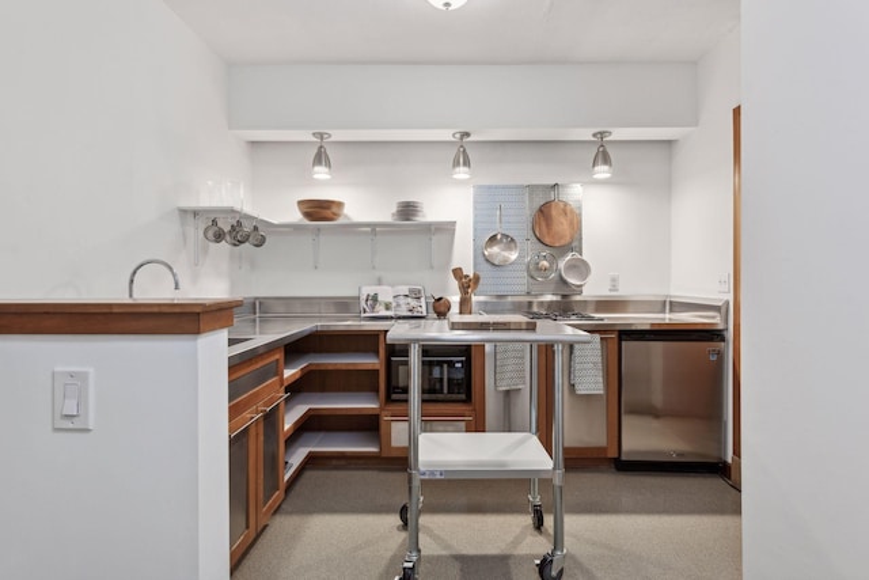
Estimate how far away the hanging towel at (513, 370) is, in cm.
288.9
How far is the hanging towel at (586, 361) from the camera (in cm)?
284.6
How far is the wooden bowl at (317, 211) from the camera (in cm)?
330.9
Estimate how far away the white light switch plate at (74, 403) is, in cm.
90.7
